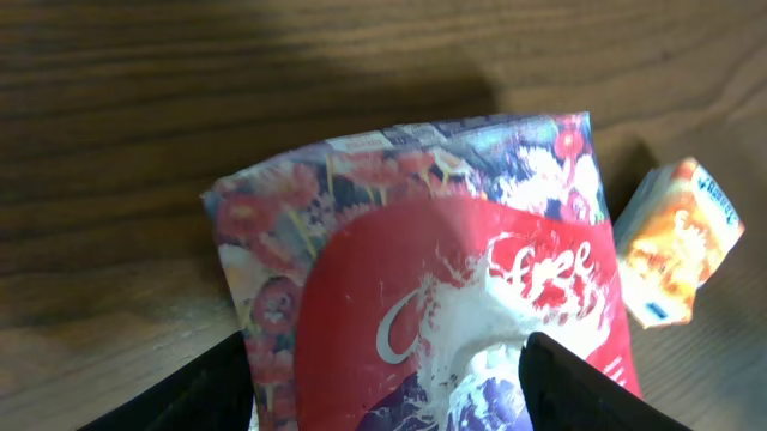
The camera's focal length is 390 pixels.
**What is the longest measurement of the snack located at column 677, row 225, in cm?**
About 7.5 centimetres.

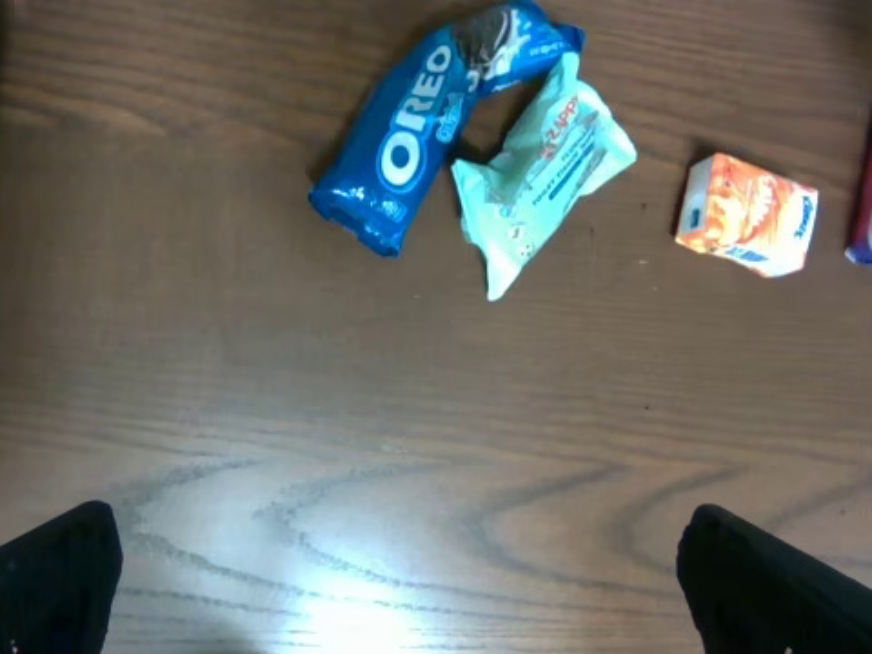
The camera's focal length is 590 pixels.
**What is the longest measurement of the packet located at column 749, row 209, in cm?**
About 7.8 centimetres.

